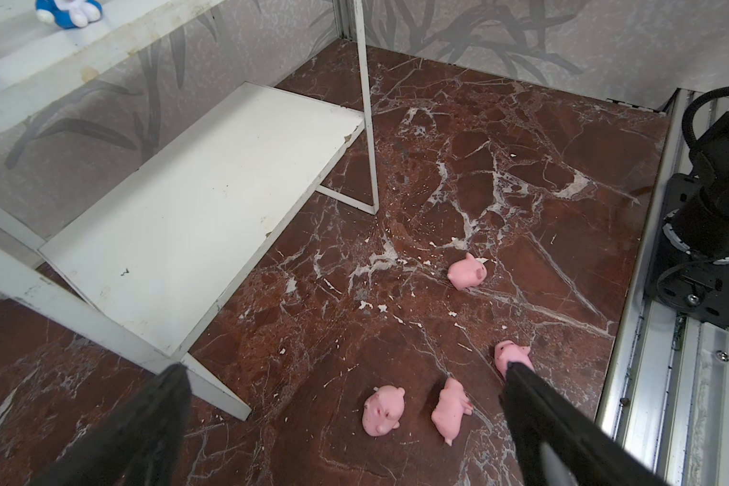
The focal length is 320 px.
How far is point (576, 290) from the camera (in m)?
0.38
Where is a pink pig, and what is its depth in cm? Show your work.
Position in the image: (384, 407)
Endpoints: (364, 408), (402, 414)
Apparent size = √((402 - 364)² + (414 - 408)²) = 38 px
True size ≈ 3.6 cm
Distance from the camera = focal length × true size / apparent size = 320 × 3.6 / 38 = 30.3 cm
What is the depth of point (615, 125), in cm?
52.8
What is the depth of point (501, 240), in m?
0.43
